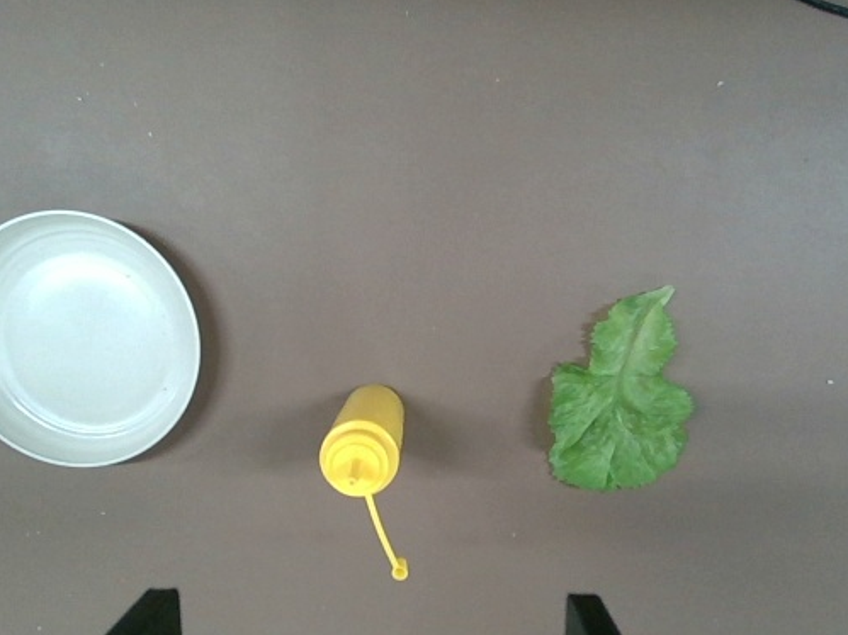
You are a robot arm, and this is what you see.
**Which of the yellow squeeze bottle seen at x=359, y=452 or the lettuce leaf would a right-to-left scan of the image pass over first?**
the lettuce leaf

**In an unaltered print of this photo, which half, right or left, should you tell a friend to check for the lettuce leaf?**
right

